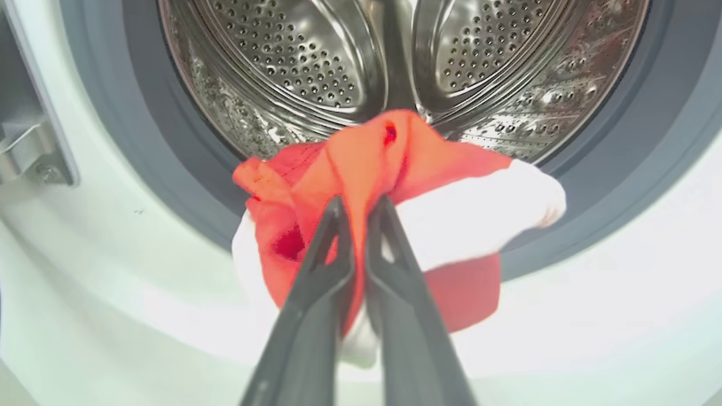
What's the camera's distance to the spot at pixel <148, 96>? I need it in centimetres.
24cm

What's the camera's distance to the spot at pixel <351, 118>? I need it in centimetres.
67cm

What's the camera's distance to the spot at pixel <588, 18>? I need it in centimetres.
53cm

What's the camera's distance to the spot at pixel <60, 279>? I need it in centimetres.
29cm

